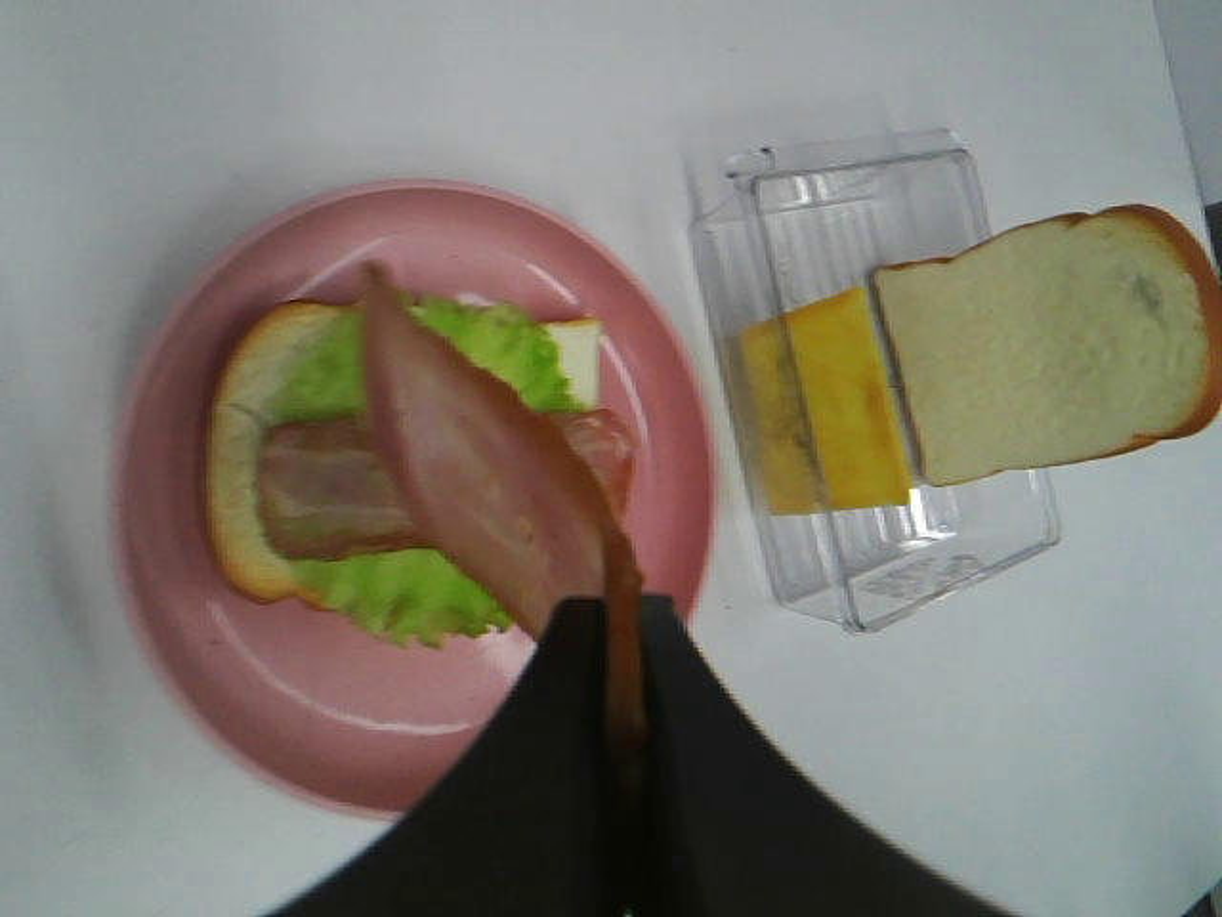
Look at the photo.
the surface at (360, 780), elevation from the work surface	2.0 cm
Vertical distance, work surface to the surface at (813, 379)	5.7 cm
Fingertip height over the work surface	21.8 cm
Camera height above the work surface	32.6 cm
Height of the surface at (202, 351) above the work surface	1.7 cm
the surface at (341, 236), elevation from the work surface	1.7 cm
